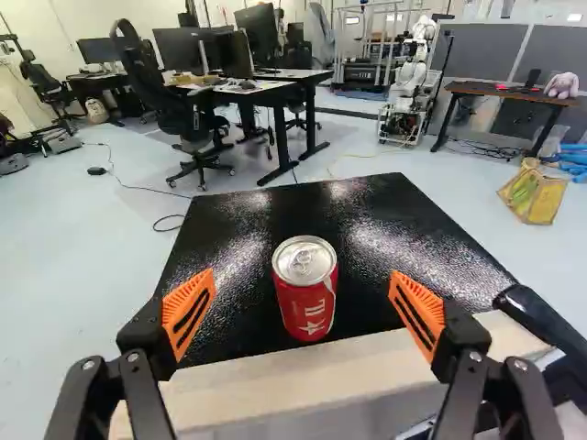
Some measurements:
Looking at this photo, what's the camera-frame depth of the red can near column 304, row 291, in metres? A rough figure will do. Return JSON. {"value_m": 0.2}
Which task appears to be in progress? Grasping a beverage can
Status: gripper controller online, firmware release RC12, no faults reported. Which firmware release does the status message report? The status message reports firmware release RC12.
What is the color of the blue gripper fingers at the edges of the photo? Orange
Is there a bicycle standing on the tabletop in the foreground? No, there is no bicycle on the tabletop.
